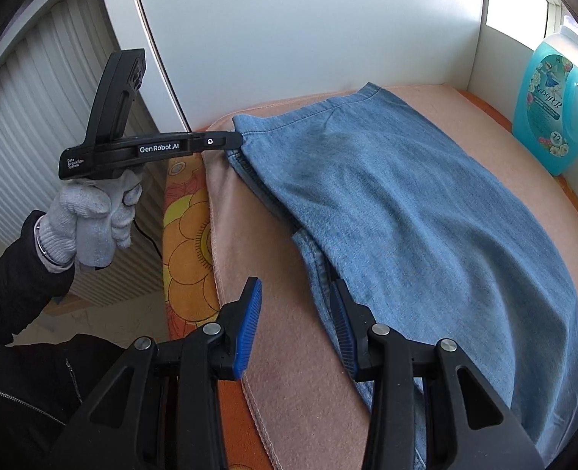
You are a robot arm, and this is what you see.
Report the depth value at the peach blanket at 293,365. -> 131 mm
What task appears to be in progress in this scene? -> Two grippers appear to be handling a blue cloth item, possibly to spread or fold it.
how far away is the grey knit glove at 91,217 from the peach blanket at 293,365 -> 188 mm
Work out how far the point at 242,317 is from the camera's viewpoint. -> 88 mm
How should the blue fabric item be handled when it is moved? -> It should be grasped securely by its edges and moved slowly so that it does not bunch up.
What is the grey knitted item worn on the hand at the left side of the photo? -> A glove
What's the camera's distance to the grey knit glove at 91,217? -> 140 mm
